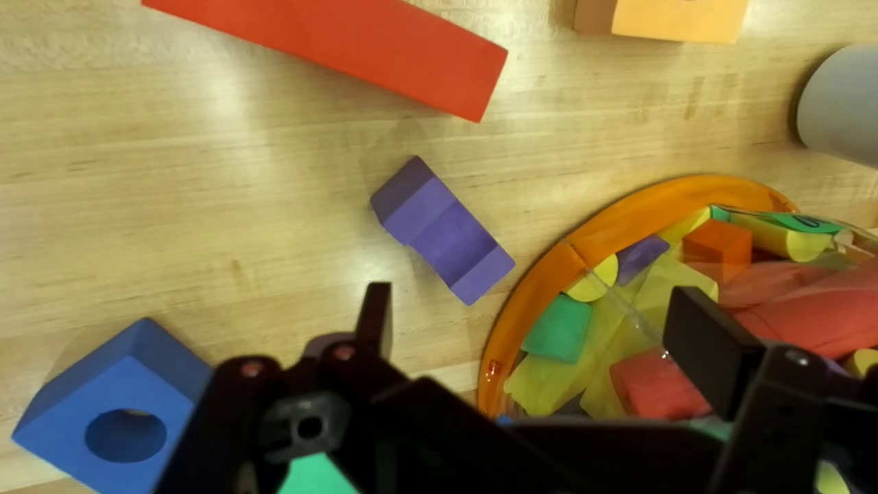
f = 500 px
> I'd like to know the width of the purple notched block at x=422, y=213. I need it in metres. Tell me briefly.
Edge to edge, the purple notched block at x=422, y=213 spans 0.035 metres.
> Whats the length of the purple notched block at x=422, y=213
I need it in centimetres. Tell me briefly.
The actual length of the purple notched block at x=422, y=213 is close to 8.4 centimetres.
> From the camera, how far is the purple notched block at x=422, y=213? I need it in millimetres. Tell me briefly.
The camera is separated from the purple notched block at x=422, y=213 by 257 millimetres.
